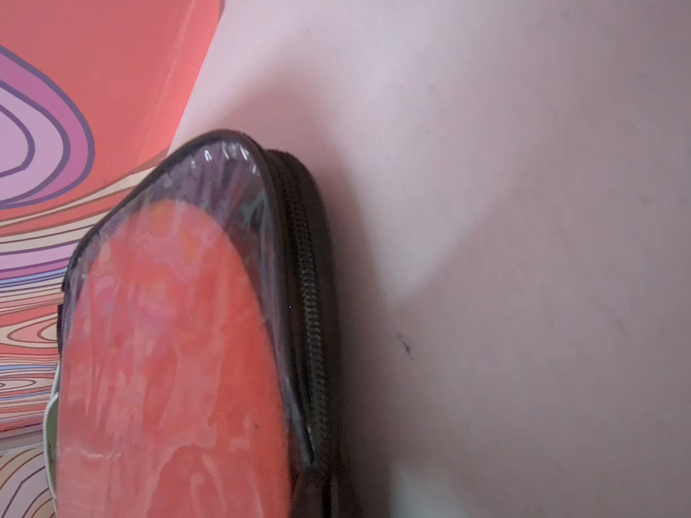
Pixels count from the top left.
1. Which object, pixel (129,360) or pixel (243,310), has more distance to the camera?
pixel (129,360)
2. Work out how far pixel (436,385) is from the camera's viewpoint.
around 10 cm
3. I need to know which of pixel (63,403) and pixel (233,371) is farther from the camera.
pixel (63,403)
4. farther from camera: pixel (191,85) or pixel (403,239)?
pixel (191,85)
